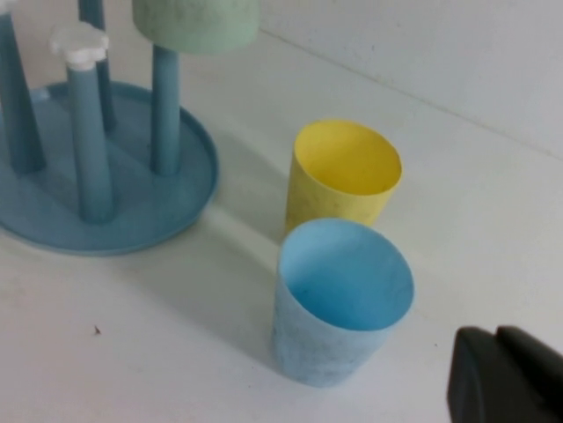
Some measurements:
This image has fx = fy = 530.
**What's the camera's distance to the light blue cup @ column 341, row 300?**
about 14.0 inches

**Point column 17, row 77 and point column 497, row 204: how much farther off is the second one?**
about 5.9 inches

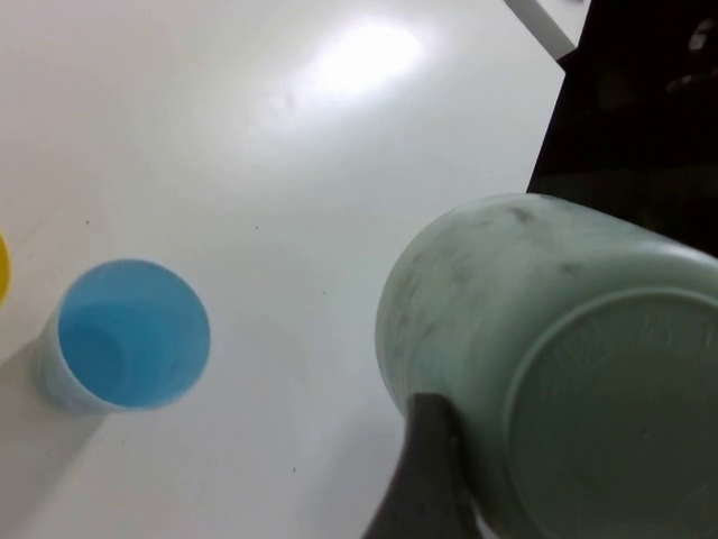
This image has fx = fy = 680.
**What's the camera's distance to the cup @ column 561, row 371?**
about 4.5 inches

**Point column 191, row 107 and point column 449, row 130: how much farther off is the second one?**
about 7.7 inches

